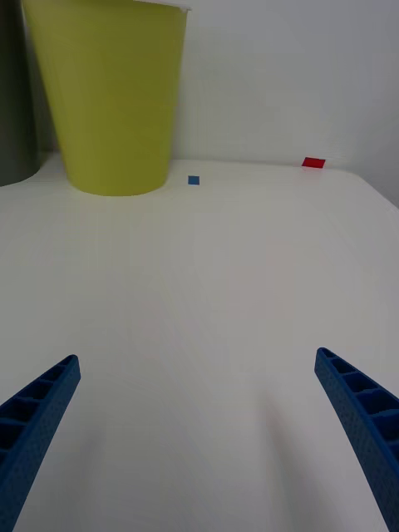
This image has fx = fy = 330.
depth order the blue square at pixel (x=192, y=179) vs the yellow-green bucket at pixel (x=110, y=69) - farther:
The blue square
